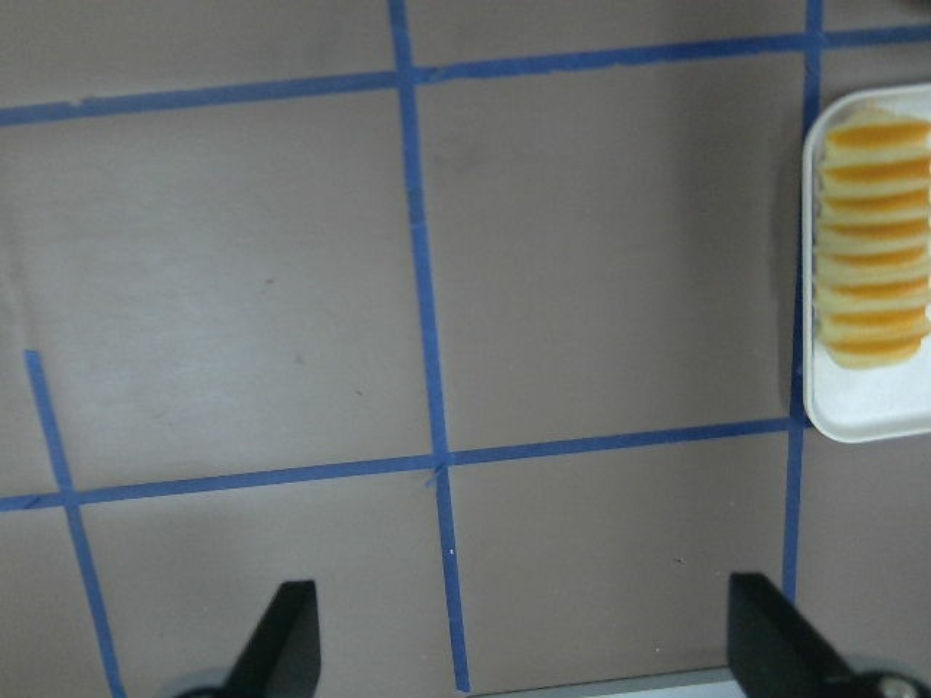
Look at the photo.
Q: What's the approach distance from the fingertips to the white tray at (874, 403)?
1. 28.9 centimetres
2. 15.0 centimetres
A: 1. 28.9 centimetres
